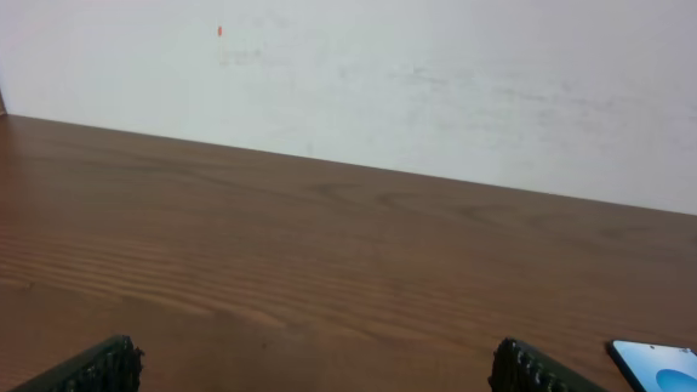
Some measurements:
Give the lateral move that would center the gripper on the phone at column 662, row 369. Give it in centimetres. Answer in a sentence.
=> The left/right displacement of the phone at column 662, row 369 relative to the tool tip is 28.0 centimeters to the right.
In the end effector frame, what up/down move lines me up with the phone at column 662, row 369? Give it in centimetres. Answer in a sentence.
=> In the end effector frame, the vertical misalignment between the approach axis and the phone at column 662, row 369 is 17.7 centimeters down.
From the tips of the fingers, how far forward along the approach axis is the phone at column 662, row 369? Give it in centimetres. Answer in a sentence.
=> The approach depth from the fingertips to the phone at column 662, row 369 is about 16.1 centimeters.
